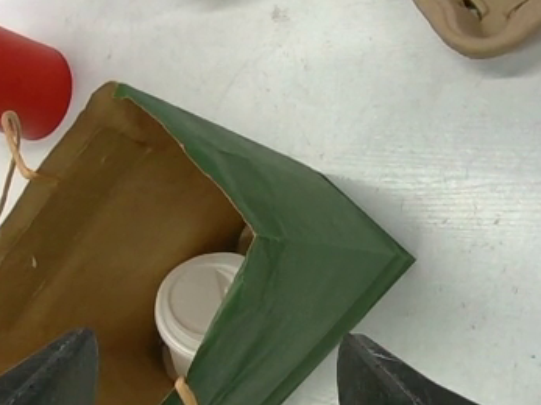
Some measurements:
Taking depth into account, pixel (x=11, y=248) and the lidded cup seen at (x=195, y=302) are 144 mm apart.
From the lens, the green bag seen at (x=307, y=245) is about 301 mm away.
Relative to the camera, the lidded cup seen at (x=195, y=302) sits at a depth of 430 mm.
Pixel (x=11, y=248) sits 327 mm from the camera.
